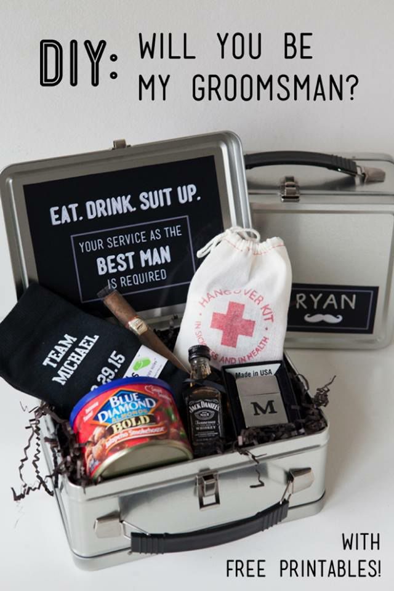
Edge to edge, the blue almond can spans 8.2 cm.
The real-world width of the white muslin drawstring bag is close to 8.7 cm.
The black printed card located at 125,231 has a width of 17.4 cm.
Comparing the black printed card located at 125,231 with the can lid located at 112,386, the object at greater depth is the black printed card.
